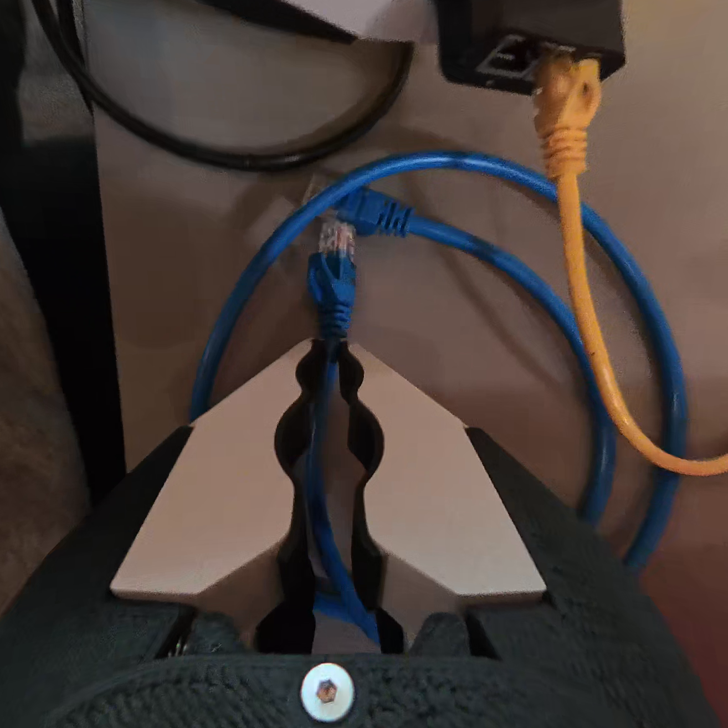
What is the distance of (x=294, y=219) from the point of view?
152 mm

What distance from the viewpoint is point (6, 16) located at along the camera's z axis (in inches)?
2.77

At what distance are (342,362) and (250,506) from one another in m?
0.058

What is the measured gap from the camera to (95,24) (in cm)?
16.9

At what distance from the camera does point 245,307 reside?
15.9cm

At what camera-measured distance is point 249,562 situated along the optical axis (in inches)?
2.58

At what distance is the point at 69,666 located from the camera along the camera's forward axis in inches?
2.03

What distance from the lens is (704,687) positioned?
0.161 metres

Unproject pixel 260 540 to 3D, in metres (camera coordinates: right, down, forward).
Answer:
(-0.017, 0.029, 0.069)

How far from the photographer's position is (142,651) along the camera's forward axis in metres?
0.054

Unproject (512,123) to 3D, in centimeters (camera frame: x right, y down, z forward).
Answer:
(6.0, -10.0, 19.8)

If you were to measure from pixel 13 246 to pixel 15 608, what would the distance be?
0.652ft

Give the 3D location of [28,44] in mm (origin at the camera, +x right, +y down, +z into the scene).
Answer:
(-154, -144, 197)

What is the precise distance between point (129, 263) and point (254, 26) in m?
0.111

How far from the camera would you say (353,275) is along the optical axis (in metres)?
0.156

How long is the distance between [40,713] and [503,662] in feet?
0.179
